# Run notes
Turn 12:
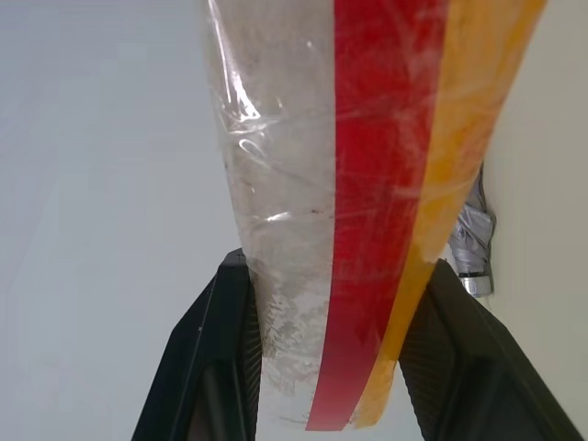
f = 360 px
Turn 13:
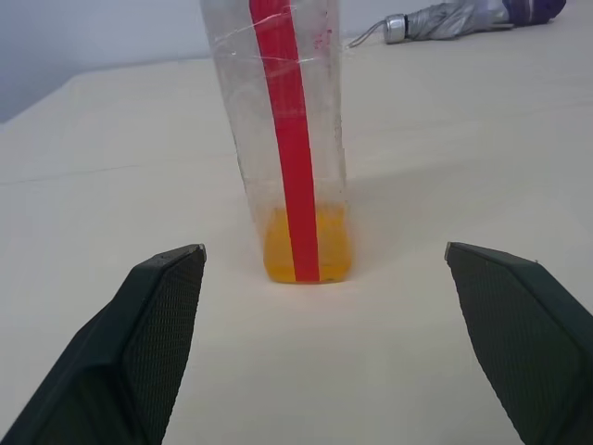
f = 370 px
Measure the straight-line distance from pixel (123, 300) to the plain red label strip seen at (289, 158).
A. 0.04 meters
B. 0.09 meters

B.

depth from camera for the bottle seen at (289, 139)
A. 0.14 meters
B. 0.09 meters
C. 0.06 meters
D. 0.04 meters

A.

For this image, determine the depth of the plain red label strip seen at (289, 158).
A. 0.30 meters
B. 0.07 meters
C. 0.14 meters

C.

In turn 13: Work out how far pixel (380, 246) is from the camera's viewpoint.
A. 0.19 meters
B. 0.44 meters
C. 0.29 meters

A.

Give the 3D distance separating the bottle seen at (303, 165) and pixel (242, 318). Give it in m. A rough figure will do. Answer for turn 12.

0.03 meters

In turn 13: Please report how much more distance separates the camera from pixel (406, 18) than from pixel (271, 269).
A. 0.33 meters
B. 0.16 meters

A.

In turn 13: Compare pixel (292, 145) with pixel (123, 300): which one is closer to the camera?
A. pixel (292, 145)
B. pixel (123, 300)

B.

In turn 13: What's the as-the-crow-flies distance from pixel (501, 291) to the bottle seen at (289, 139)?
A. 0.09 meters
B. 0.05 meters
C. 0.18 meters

A.

